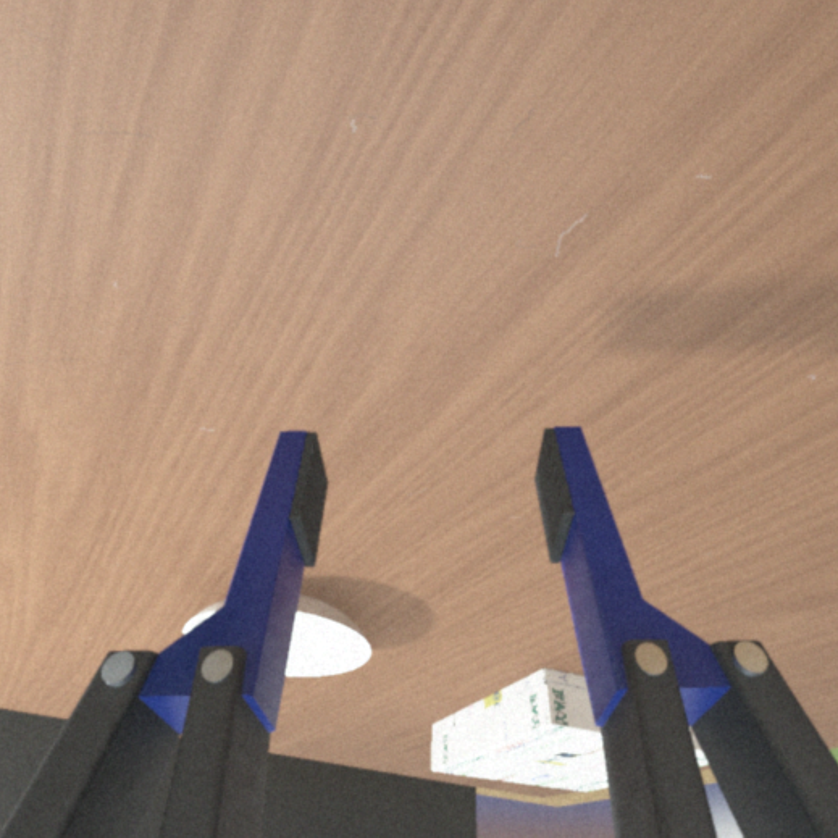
Input: Which way should I jog the tool to line it up with the box located at (528, 735), left or right?
Output: right
Input: Robot self-check: advance 5 cm in gripper direction; still short of the spot at (811, 393)?
Output: no
Input: Which way is the spot at (835, 205) from the fingertips, left or right, and how far?
Output: right: 9.3 cm
Input: How far does the arm still need to advance before the fingertips are even with the box located at (528, 735)?
Output: 1.8 cm
Input: Determine if the spot at (811, 393) is positioned left of the end effector.
Output: no
Input: How far is the spot at (835, 205) in front of your fingers, counting only the gripper's forward direction?
Output: 3.6 cm
